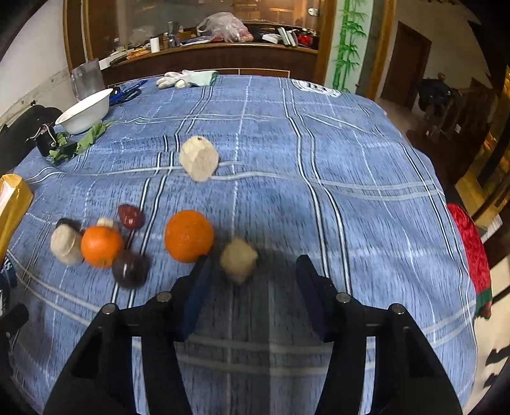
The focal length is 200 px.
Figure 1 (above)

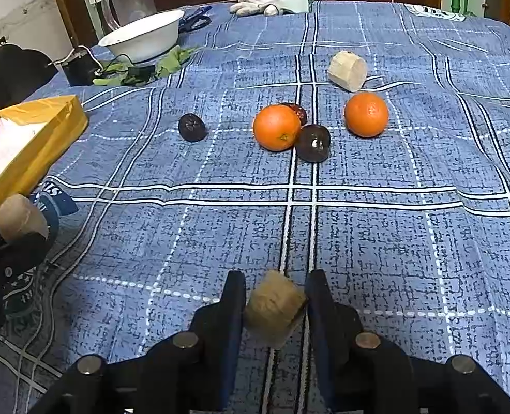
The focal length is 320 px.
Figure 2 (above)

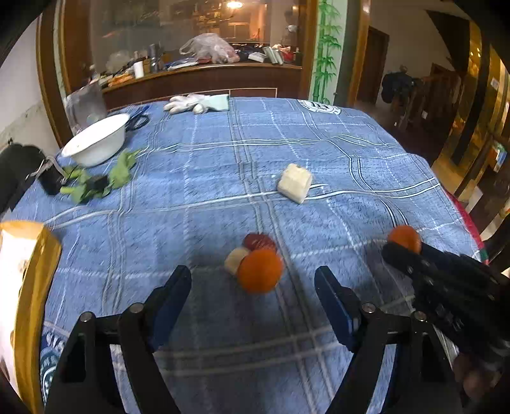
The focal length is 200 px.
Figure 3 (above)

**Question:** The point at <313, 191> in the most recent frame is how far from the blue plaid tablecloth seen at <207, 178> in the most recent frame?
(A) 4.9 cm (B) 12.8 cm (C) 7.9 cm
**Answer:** B

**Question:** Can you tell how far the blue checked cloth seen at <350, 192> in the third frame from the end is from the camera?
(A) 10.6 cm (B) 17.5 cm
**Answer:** B

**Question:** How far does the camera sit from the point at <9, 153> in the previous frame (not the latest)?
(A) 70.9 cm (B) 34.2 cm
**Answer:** B

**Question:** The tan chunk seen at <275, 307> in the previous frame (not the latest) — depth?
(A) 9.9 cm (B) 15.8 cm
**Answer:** A

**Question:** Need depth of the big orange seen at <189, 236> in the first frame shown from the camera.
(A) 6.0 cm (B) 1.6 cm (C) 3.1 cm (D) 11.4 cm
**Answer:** D

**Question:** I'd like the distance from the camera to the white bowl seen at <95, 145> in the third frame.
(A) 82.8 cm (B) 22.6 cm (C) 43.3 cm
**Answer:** B

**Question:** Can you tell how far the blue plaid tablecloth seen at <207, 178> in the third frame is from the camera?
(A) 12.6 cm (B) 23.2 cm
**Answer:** B

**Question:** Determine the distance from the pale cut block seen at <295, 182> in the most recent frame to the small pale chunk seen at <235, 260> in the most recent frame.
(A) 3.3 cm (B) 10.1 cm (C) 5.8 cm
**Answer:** B

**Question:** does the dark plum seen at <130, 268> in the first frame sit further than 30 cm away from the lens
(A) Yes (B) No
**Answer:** B

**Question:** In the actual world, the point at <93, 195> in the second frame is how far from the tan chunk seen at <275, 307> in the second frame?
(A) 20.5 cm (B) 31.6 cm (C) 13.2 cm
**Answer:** A

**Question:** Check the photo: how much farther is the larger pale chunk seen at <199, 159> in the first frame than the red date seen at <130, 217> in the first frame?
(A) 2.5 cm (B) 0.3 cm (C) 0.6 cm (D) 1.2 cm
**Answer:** A

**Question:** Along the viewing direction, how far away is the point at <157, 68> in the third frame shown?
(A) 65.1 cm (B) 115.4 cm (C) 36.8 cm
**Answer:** A

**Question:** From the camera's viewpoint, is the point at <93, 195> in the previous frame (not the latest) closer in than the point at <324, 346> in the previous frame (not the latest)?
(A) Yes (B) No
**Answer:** B

